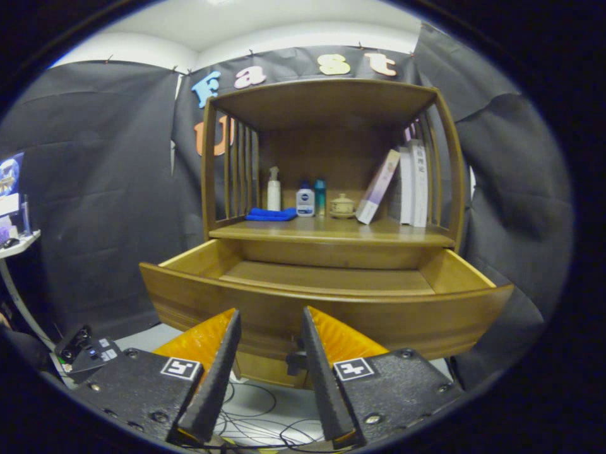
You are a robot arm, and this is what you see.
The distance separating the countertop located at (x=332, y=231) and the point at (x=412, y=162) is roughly 31.0 cm.
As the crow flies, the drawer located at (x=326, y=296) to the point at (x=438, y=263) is 29.4 cm.
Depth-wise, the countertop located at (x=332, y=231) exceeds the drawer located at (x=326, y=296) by 25.2 cm.
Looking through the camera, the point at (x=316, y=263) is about 50.1 cm away.
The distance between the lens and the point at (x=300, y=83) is 34.8 cm.
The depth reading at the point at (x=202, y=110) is 96.3 cm.
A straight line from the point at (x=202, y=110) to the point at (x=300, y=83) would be 99.7 cm long.
